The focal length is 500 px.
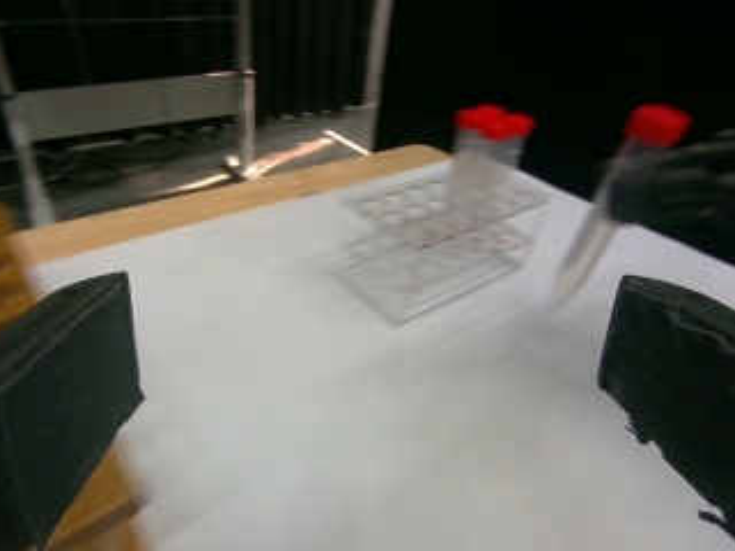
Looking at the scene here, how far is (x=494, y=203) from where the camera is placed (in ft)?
1.347

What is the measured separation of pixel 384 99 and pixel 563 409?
4.672ft

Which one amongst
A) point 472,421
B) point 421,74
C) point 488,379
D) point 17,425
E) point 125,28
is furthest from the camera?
point 125,28

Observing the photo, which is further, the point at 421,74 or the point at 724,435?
the point at 421,74

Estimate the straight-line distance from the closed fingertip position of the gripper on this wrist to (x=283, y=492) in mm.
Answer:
182

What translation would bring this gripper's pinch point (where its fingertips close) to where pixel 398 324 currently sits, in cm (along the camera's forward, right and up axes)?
(26.4, 2.3, -2.9)

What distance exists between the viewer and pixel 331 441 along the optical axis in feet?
0.936

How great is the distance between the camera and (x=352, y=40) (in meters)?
2.508

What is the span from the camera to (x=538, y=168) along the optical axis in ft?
4.221

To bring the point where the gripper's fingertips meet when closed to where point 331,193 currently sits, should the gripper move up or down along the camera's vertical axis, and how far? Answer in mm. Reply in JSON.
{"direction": "up", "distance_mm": 96}

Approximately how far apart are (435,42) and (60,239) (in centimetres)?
127.8

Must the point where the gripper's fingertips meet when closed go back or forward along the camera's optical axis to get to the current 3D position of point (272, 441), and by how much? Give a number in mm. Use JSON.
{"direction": "forward", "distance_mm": 165}

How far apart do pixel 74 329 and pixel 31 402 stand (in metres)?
0.013

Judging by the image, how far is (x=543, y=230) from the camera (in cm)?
52.8

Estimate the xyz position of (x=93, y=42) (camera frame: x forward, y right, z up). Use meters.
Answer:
(1.706, -0.988, 0.841)

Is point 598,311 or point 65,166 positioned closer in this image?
point 598,311

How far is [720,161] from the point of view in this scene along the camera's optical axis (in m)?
0.267

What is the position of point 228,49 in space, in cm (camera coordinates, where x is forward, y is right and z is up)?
(210.5, -60.2, 97.8)

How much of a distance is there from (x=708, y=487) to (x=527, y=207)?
35.3 cm

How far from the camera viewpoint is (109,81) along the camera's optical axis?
1814mm

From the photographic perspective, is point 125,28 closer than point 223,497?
No

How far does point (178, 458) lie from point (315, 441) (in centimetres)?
7.6

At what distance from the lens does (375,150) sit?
1.703 m

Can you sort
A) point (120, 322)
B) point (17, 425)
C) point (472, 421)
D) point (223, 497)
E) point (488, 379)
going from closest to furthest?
point (17, 425)
point (120, 322)
point (223, 497)
point (472, 421)
point (488, 379)

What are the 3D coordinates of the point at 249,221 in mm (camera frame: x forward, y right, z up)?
(474, -115, 52)

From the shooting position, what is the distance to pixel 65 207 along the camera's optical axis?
62.60 inches

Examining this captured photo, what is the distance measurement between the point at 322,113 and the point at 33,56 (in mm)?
1377
